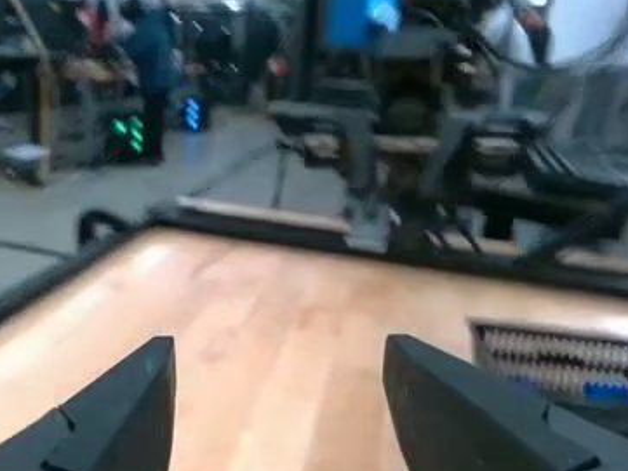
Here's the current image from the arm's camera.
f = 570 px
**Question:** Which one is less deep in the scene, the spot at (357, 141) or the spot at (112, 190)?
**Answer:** The spot at (357, 141)

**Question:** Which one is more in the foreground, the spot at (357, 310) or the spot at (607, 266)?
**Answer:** The spot at (357, 310)

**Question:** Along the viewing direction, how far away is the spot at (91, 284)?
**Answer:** 23.5 inches

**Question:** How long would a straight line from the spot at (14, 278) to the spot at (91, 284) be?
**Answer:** 90.2 inches

